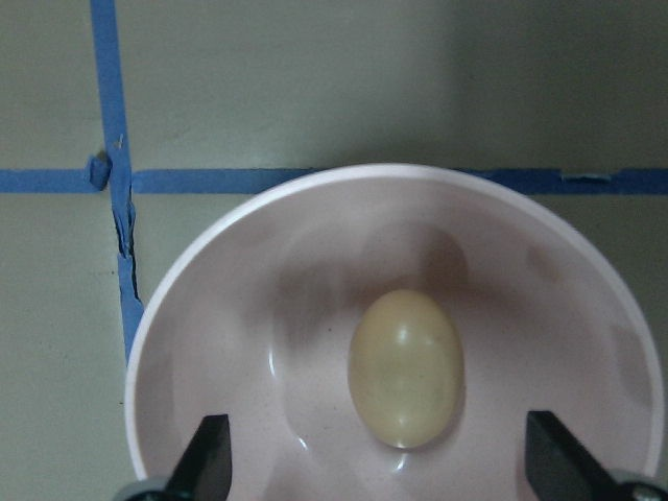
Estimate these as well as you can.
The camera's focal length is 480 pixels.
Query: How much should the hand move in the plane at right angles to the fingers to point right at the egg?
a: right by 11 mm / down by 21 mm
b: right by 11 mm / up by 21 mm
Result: b
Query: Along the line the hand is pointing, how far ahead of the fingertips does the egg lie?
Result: 8 mm
